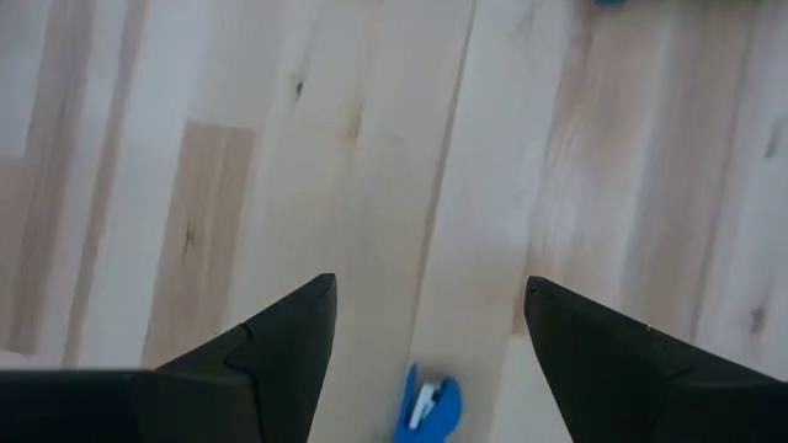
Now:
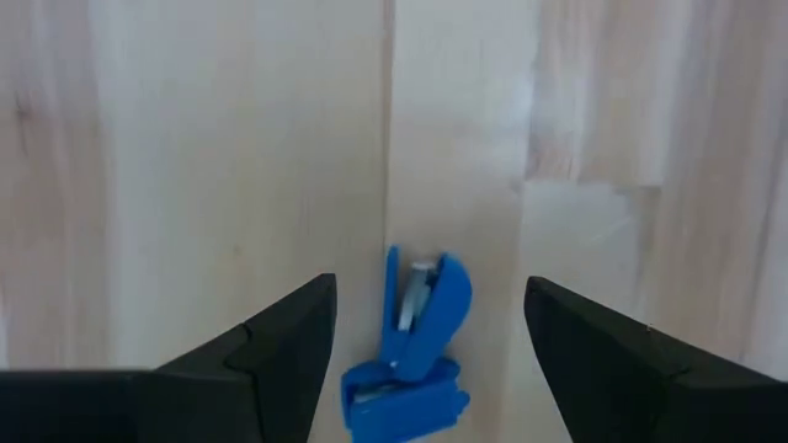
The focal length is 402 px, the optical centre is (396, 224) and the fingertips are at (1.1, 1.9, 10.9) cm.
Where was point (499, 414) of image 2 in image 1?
out of view
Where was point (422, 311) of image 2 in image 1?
[427, 416]
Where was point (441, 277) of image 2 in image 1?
[443, 396]
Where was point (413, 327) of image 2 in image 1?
[419, 427]
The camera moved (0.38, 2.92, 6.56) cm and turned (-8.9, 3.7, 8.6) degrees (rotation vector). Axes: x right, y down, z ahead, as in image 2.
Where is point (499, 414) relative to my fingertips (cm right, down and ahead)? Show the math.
In image 1: out of view, so can't triangulate
Depth ≈ 13.9 cm
Right of the camera = (x - centre x) * depth / focal length = (499 - 396) * 13.9 / 402 = 3.6 cm
Down from the camera = (y - centre y) * depth / focal length = (414 - 224) * 13.9 / 402 = 6.6 cm
Offset = (right, down, depth) - fingertips = (3.6, 6.6, 13.9) - (1.1, 1.9, 10.9) = (2.5, 4.7, 3.0) cm
Between the fingers? no
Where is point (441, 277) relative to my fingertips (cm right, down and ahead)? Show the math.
In image 1: (443, 396)
Lens distortion: small
Corrected for the turn = (443, 396) rotated by (8.9, -3.7, -8.6) degrees = (434, 319)
Shift in y = 319 - 277 = 42 px
Pixels from centre = 319 - 224 = 95 px
Depth = (focal length * move down - pixels from centre * move ahead) / shift = (402 * 2.92 - 95 * 6.56) / 42 = (1173.84 - 623.2) / 42 = 550.64 / 42 = 13.1 cm
Right of the camera = (x - centre x) * depth / focal length = (441 - 396) * 13.1 / 402 = 1.5 cm
Down from the camera = (y - centre y) * depth / focal length = (277 - 224) * 13.1 / 402 = 1.7 cm
Offset = (right, down, depth) - fingertips = (1.5, 1.7, 13.1) - (1.1, 1.9, 10.9) = (0.4, -0.2, 2.2) cm
Between the fingers? no
